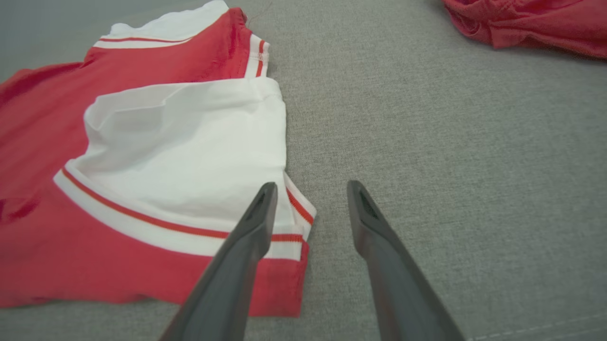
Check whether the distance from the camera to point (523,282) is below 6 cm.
No
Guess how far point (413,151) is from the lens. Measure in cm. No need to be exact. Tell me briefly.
Depth: 14 cm.
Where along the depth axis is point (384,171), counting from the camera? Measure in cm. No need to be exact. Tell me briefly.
Around 14 cm.
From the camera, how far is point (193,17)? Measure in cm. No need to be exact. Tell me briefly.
28 cm or so.
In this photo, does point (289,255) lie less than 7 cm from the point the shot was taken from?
No
